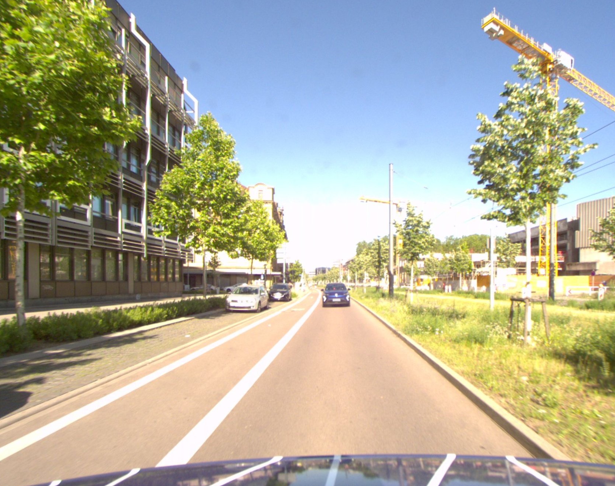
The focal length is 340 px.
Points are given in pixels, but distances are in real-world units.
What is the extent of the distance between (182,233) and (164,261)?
16.7 meters

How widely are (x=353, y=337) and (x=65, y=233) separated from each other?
18792 millimetres

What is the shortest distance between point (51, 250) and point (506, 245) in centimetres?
3300

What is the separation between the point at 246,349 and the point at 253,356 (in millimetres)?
949

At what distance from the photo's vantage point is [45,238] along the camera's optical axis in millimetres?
18066

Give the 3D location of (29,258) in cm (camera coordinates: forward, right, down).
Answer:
(1833, -1377, 90)

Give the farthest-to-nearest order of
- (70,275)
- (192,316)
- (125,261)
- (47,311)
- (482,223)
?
(125,261), (70,275), (47,311), (192,316), (482,223)

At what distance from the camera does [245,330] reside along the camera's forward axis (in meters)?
12.0

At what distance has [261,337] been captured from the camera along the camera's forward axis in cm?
1038

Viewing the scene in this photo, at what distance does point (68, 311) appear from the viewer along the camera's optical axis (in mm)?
17362

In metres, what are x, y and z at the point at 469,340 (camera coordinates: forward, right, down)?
(6.94, 3.63, 2.14)

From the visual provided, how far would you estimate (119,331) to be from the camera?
35.2 feet

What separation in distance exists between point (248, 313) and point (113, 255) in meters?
12.3

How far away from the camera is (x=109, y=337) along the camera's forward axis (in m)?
10.2

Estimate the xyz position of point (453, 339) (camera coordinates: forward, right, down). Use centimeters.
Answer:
(788, 370, 241)

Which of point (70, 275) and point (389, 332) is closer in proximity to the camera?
point (389, 332)

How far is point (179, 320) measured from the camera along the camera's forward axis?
14.4 m

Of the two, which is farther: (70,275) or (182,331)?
(70,275)

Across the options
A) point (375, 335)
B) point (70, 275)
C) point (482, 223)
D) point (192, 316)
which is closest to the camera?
point (482, 223)

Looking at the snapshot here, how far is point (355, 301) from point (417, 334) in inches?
760

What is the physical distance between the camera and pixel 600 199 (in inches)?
2350

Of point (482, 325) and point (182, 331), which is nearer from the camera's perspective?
point (482, 325)

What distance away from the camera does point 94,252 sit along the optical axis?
75.8ft
